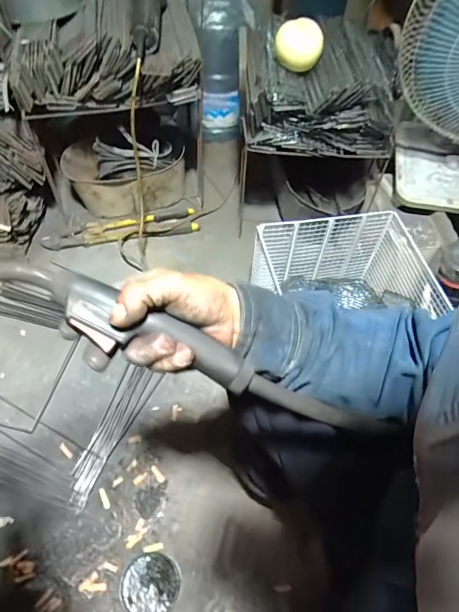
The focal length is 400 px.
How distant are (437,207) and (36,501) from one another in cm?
103.7

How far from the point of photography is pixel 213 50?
1112mm

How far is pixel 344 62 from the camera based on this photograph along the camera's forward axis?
784 millimetres

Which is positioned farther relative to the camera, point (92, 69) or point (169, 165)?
point (169, 165)

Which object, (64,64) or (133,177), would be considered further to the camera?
(133,177)

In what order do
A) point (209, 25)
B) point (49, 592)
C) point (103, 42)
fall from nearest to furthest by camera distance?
point (49, 592), point (103, 42), point (209, 25)

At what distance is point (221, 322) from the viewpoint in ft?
1.033

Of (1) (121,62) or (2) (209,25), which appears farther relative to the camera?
(2) (209,25)

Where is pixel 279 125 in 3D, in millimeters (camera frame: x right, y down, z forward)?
(106, -379, 844)

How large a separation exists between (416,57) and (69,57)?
2.172 feet

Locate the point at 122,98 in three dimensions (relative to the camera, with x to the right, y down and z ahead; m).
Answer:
(-0.226, -0.436, 0.846)

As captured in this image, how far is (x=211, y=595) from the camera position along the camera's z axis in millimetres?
689

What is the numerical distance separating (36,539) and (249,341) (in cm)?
67.0

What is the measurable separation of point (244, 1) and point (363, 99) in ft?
1.427

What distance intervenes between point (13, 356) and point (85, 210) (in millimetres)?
453

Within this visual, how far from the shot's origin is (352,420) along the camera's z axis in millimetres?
336

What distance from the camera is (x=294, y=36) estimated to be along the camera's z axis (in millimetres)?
733

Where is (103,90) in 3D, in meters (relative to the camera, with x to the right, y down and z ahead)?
(-0.263, -0.450, 0.842)

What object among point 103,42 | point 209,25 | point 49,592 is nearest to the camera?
point 49,592

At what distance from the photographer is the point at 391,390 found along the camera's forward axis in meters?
0.353

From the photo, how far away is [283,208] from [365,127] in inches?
12.31

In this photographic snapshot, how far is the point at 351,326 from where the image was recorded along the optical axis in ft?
1.162

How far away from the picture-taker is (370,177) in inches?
40.54
